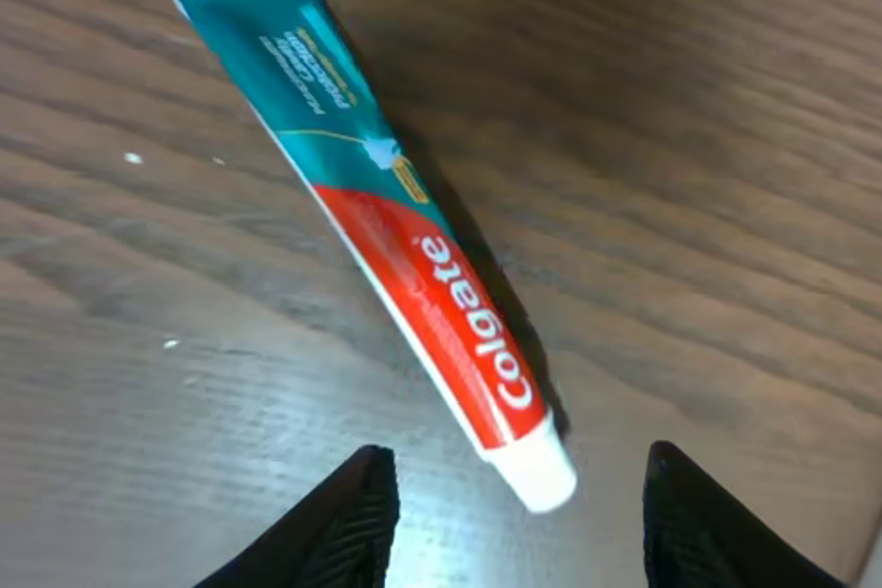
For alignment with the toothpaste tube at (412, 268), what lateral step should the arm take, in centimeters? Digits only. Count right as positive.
-1.9

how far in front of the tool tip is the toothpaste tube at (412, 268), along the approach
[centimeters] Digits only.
4.3

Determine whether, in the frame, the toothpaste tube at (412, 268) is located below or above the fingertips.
above

